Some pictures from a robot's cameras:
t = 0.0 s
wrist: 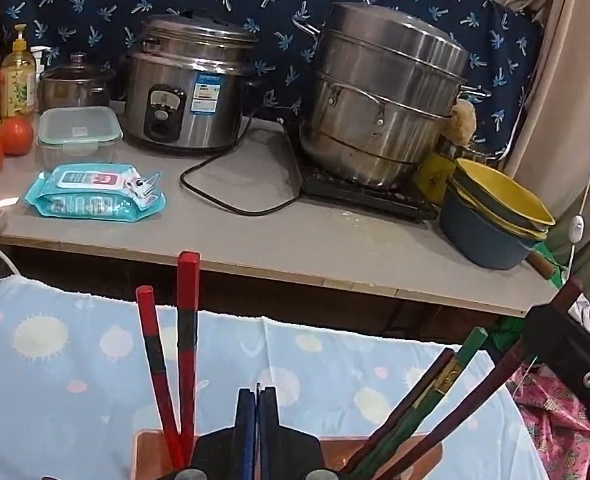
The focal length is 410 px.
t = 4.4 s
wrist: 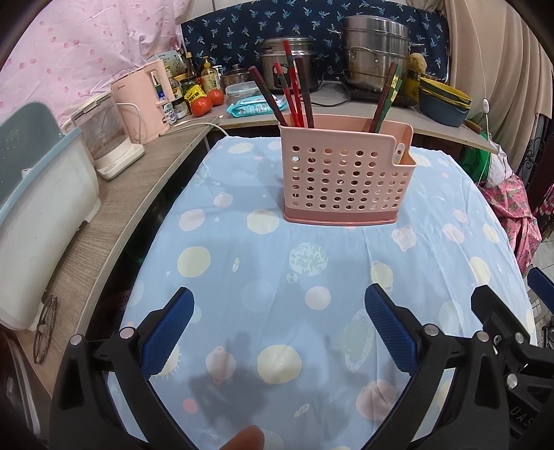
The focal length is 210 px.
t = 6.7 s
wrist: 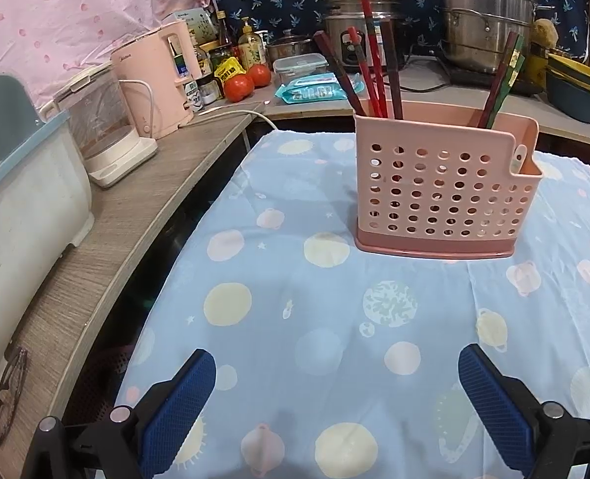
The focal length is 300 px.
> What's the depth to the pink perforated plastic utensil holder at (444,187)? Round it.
24 cm
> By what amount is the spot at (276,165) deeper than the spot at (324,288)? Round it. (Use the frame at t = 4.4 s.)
18 cm
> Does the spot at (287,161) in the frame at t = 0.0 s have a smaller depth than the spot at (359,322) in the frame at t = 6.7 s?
Nope
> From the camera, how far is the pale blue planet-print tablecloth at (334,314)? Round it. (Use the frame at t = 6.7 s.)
27 cm
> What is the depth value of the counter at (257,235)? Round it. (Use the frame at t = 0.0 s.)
59 cm
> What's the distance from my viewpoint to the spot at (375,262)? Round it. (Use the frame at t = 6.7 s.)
30 cm
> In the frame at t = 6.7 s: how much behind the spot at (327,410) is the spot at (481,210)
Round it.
4 cm
